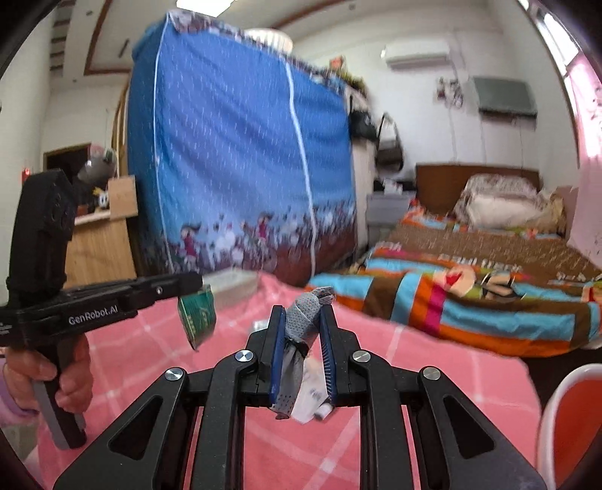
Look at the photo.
Please tell me the depth of pixel (219, 74) as seen from the camera. Tell me briefly. -> The image puts pixel (219, 74) at a depth of 74.4 cm.
Pixel (443, 92) is less than 80 cm from camera, true? Yes or no? -> no
dist pixel (323, 423) to pixel (219, 74)? Tell me briefly. -> The estimated distance from pixel (219, 74) to pixel (323, 423) is 114.3 cm.
Which has the lower depth value, pixel (454, 226) or pixel (286, 260)? Answer in a sentence. -> Between pixel (454, 226) and pixel (286, 260), the one that comes first in depth is pixel (286, 260).
Need depth of pixel (242, 247) from the camera. Tell me briefly. -> Pixel (242, 247) is at a depth of 94.1 cm.
